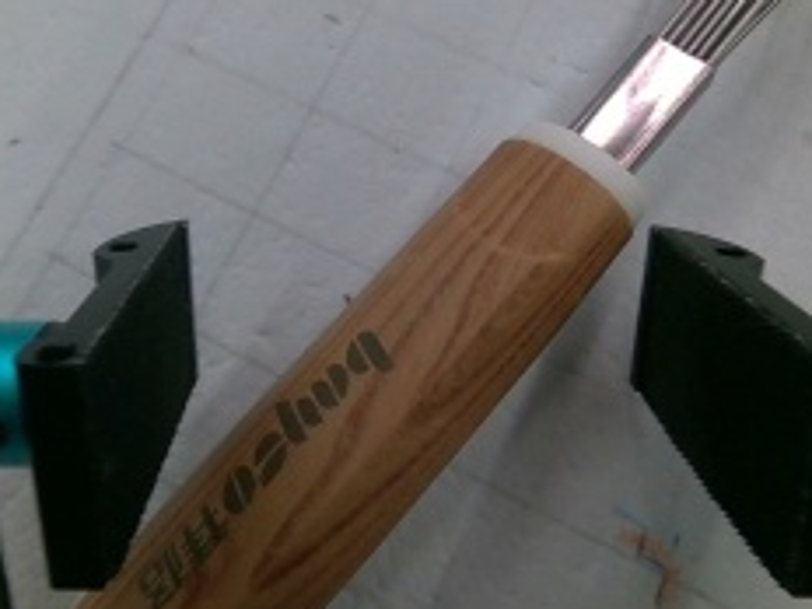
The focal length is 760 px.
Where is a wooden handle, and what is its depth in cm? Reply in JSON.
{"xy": [330, 456], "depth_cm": 8.7}
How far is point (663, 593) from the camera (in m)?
0.101
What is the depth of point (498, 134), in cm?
12.0
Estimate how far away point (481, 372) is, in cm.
8.9
